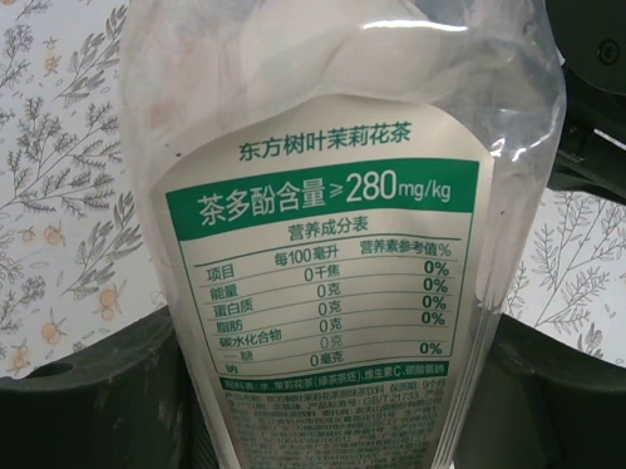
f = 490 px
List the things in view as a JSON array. ["clear plastic bottle with a green and white label", "black gripper fingers", "black object at the upper right", "white surface with a plant print"]
What distance separates the spot at 583,411 from the camera? I need it in meters. Roughly is fine. about 0.06 m
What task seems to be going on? Gripping a bottle
Report the depth value at the spot at 124,270. I need it in meters. Roughly is fine. about 0.35 m
Does the spot at 58,270 sit beyond the 0.2 m mark from the camera? (Y/N) Y
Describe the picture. A clear bottle with a cream and green Chinese label is held between dark gripper fingers above a white surface printed with plants.
Which is nearer in depth, the labelled bottle near 335,228 or the spot at 3,39? the labelled bottle near 335,228
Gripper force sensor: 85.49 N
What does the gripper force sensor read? 85.49 N
